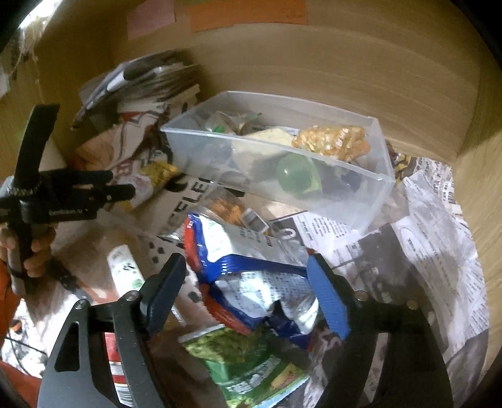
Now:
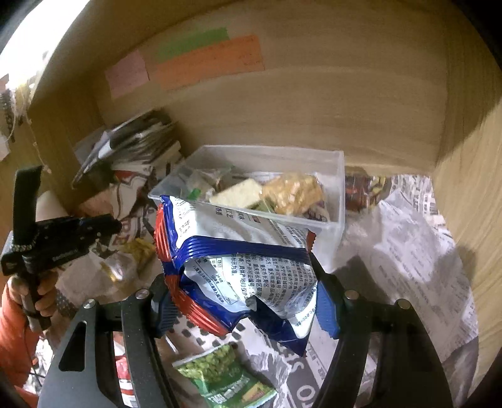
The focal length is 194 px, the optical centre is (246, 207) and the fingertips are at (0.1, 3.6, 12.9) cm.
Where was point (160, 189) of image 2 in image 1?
[174, 124]
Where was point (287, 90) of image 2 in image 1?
[328, 50]
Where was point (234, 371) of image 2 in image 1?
[261, 349]
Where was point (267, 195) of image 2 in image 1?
[306, 140]
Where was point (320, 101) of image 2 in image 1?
[360, 67]
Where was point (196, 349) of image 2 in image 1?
[209, 319]
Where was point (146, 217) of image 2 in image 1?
[151, 159]
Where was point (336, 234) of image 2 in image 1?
[385, 189]
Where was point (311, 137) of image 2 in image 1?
[346, 100]
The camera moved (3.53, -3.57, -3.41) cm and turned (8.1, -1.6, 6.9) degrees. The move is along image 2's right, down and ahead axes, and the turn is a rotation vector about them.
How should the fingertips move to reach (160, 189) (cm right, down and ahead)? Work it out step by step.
In image 1: (174, 124)
Lens distortion: too large to triangulate
Depth by eye ≈ 27.2 cm
Right of the camera ≈ -12.9 cm
Down from the camera ≈ -2.7 cm
Offset = (right, down, depth) - fingertips = (-12.9, -2.7, 27.2) - (0.1, 3.6, 12.9) = (-13.0, -6.3, 14.3) cm
Between the fingers? no
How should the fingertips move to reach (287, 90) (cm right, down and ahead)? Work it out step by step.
In image 1: (328, 50)
Lens distortion: too large to triangulate
Depth by eye ≈ 25.7 cm
Right of the camera ≈ 6.5 cm
Down from the camera ≈ -18.2 cm
Offset = (right, down, depth) - fingertips = (6.5, -18.2, 25.7) - (0.1, 3.6, 12.9) = (6.4, -21.8, 12.8) cm
Between the fingers? no
